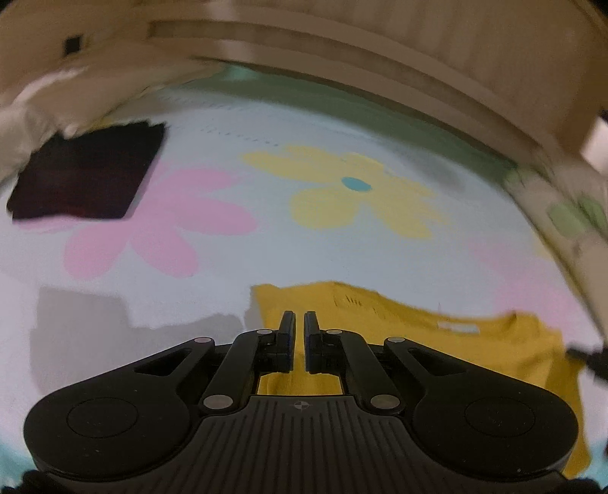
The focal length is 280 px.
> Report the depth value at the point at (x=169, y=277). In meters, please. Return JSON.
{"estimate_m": 0.217}
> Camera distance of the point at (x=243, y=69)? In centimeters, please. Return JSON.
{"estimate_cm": 71.7}
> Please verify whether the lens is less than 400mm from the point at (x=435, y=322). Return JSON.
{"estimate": true}
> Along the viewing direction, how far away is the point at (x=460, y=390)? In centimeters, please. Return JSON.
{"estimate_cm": 6.1}
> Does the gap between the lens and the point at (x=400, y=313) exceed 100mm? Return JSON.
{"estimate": true}
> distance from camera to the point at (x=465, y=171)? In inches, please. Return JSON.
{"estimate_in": 24.6}
